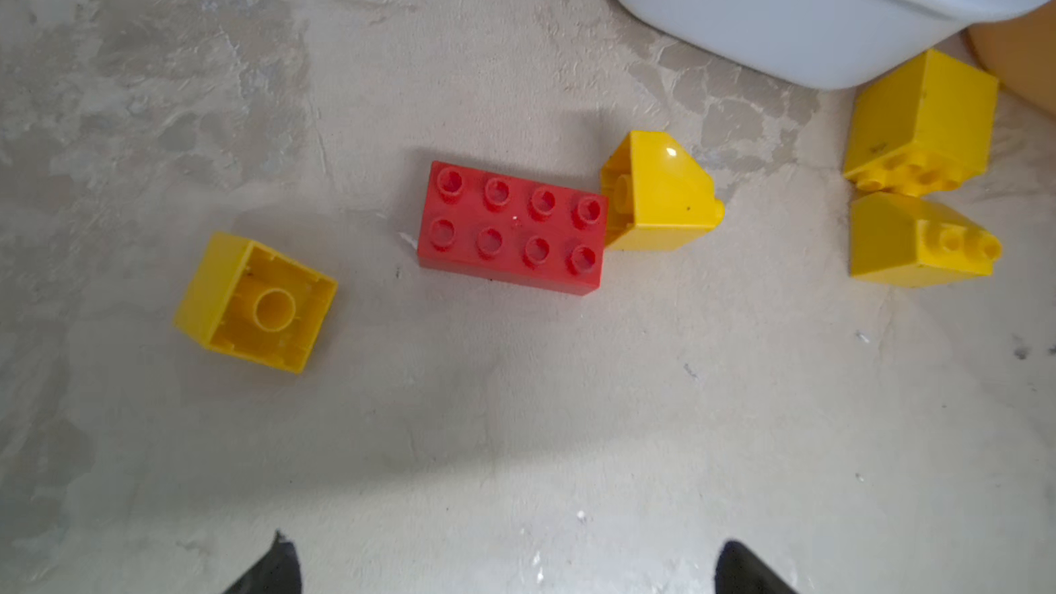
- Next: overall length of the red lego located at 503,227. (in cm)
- About 6.2 cm.
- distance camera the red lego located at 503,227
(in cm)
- About 15.5 cm.
